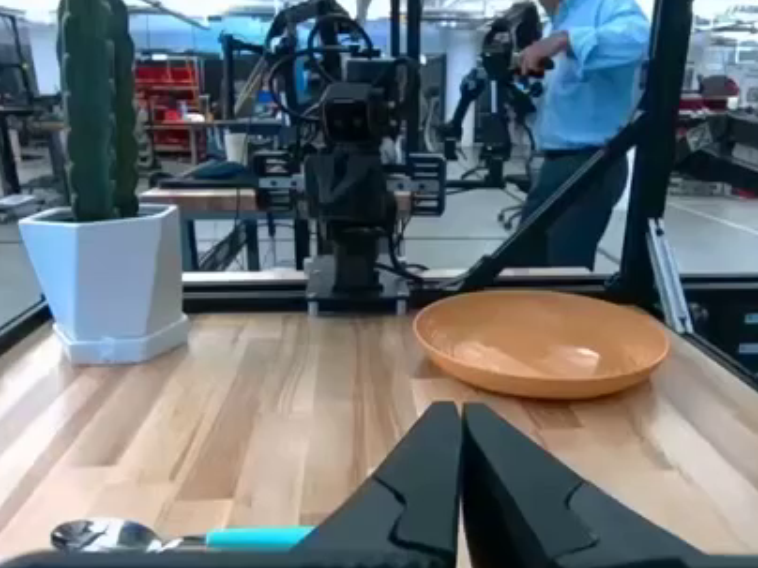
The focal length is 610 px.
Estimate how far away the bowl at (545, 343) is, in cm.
61.5
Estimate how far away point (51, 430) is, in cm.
48.4
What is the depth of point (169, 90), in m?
4.136
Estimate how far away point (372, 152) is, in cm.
68.3
